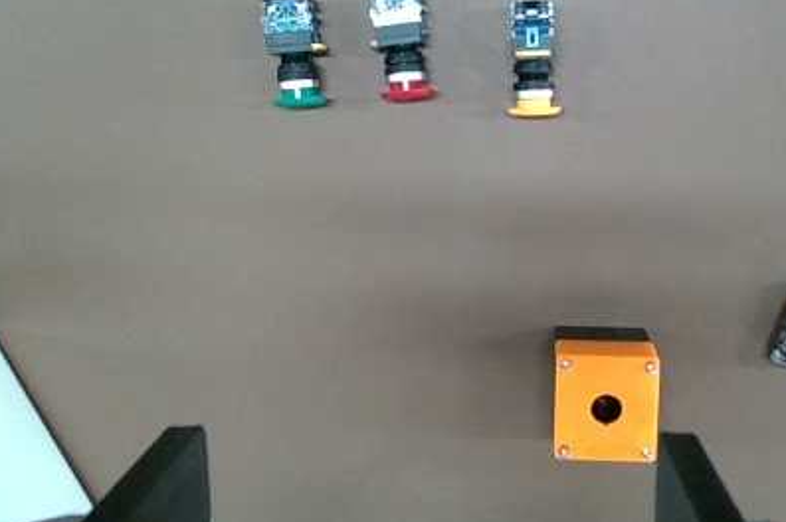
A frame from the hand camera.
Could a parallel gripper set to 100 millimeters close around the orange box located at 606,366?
Yes.
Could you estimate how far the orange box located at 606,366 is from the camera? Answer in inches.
Around 21.0 inches.
